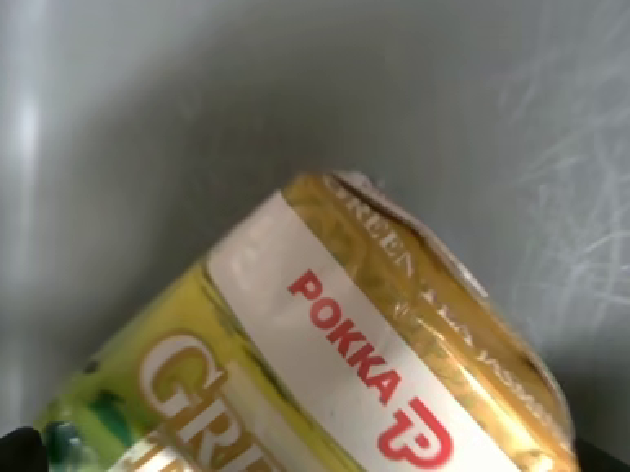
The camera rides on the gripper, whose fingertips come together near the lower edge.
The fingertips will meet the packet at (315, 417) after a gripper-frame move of 6 millimeters right, 20 millimeters up and 12 millimeters back.
